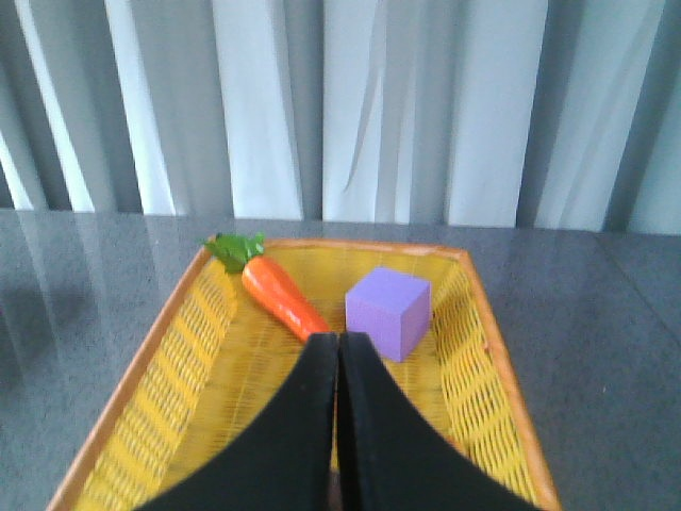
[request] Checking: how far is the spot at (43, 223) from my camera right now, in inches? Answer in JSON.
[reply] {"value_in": 29.0}
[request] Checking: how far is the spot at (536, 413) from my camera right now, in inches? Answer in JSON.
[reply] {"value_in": 18.0}
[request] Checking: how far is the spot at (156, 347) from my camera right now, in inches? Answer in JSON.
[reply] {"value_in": 16.6}
